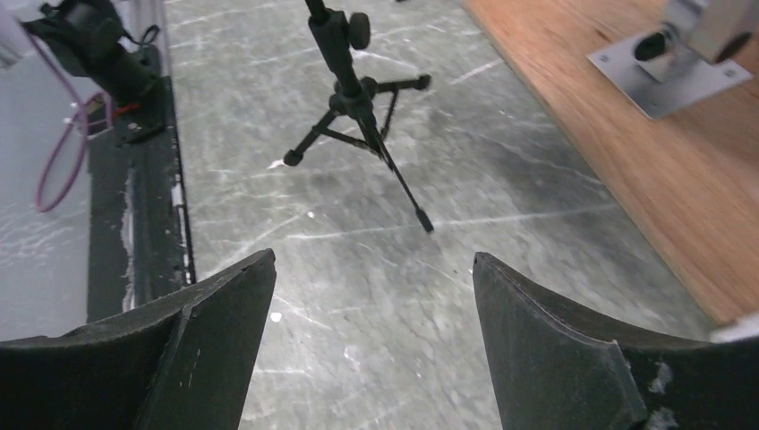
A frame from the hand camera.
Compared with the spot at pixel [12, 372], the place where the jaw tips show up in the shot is higher.
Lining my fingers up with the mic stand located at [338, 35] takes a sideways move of 2.6 cm left.
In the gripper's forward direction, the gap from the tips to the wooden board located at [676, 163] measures 16.4 cm.
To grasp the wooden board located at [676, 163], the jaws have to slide right.
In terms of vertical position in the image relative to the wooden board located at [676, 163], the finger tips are further down.
